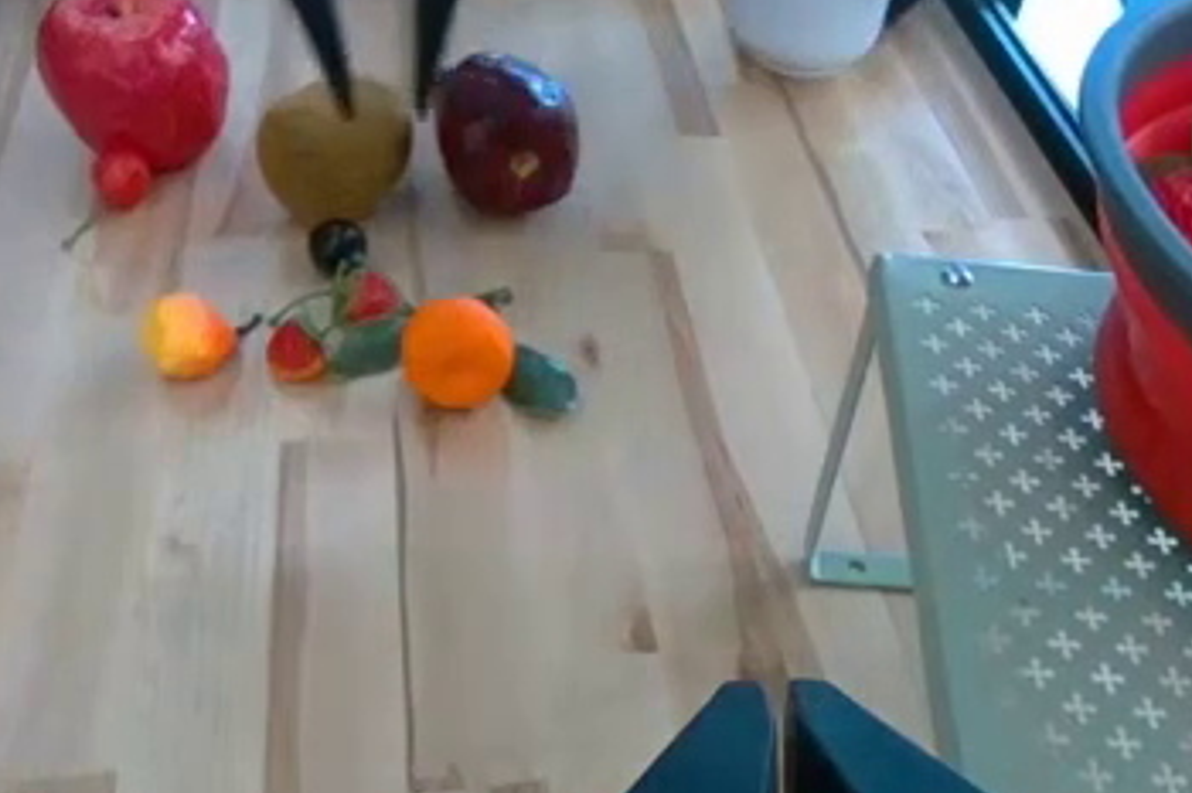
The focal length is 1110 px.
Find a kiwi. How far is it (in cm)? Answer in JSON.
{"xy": [328, 154], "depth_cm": 47.8}
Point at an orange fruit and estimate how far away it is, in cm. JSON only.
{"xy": [454, 342], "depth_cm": 42.5}
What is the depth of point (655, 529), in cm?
42.3
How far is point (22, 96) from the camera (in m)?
0.542
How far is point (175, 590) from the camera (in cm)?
38.1
